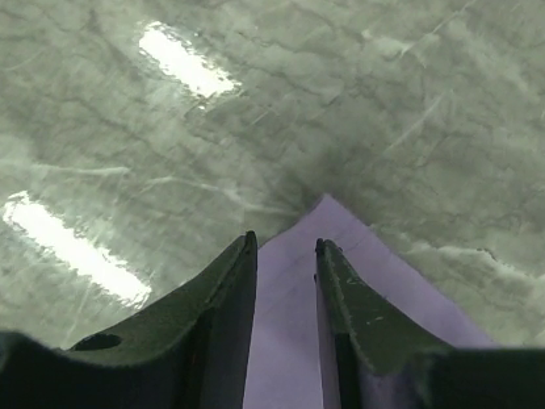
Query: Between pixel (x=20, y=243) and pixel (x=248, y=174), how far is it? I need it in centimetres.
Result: Approximately 8.2 centimetres.
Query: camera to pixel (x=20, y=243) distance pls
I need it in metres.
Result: It's 0.181 metres away.
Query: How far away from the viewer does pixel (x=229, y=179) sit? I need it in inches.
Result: Maybe 7.1 inches.
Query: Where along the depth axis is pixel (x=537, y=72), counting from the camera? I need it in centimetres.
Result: 17.6 centimetres, roughly.
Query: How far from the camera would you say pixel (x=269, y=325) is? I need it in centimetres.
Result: It's about 18.9 centimetres away.
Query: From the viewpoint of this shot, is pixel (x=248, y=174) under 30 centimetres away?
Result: Yes.
